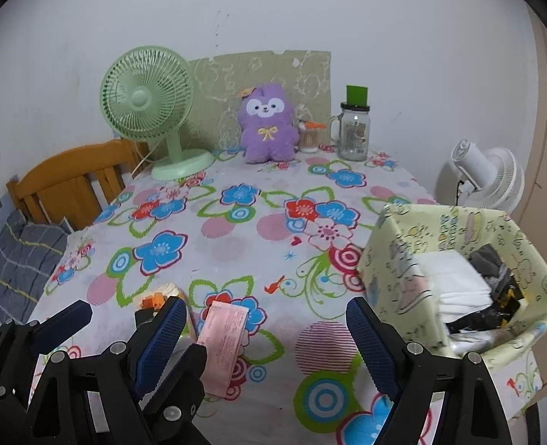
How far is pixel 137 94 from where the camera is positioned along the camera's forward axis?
34.9cm

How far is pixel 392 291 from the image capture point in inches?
6.01

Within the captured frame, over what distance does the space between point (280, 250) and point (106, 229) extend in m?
0.334

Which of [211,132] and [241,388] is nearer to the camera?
[241,388]

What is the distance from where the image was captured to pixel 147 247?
0.314m

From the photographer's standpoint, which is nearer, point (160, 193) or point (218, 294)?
point (218, 294)

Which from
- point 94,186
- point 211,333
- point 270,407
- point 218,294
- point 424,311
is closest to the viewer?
point 424,311

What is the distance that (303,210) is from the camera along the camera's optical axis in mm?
370

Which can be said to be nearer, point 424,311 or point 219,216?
point 424,311

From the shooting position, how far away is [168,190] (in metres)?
0.467

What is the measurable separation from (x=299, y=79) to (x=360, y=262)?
540mm

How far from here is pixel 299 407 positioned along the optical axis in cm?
14.3

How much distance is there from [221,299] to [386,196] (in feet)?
1.121

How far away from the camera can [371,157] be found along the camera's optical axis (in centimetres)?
57.0

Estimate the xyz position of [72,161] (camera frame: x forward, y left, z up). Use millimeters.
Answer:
(595, 724, 239)

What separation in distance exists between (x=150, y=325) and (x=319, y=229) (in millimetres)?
272

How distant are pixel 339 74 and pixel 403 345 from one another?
26.45 inches

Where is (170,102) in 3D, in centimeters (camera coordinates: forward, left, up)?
(38.9, 20.1, 24.2)

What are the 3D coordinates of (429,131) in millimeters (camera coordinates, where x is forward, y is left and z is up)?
(612, -524, 314)

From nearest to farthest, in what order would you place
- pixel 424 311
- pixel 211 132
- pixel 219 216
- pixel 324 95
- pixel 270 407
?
pixel 424 311, pixel 270 407, pixel 219 216, pixel 324 95, pixel 211 132

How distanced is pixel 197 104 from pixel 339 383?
2.279ft

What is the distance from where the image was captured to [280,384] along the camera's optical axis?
162 mm

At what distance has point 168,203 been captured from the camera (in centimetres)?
42.1
